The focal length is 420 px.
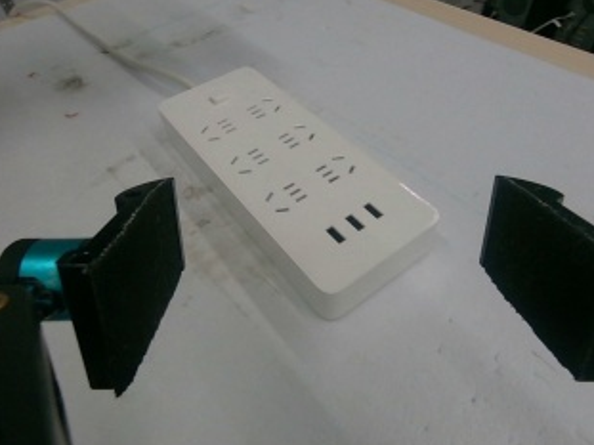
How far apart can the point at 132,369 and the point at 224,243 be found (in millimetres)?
186

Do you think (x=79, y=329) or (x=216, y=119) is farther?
(x=216, y=119)

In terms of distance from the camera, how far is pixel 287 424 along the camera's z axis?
0.196 m

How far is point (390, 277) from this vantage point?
9.36 inches

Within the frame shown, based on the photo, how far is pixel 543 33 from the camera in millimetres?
1475

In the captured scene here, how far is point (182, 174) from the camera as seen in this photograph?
0.312 metres

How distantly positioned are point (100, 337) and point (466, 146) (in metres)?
0.301

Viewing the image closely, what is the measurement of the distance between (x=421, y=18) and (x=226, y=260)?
358 mm

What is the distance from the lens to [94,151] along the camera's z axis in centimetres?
33.5

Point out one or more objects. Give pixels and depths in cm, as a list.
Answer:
- white power strip [297, 178]: 26.0 cm

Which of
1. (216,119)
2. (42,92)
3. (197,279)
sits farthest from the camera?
(42,92)

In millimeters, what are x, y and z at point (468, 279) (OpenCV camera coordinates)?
(100, 33, 241)

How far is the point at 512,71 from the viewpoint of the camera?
37.3cm

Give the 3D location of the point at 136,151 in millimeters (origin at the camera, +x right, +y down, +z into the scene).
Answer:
(-128, -56, 332)

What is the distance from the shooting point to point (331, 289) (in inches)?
8.21

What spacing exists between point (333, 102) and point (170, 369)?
25.0 cm

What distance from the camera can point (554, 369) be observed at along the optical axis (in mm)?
205

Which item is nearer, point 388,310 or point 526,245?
point 526,245
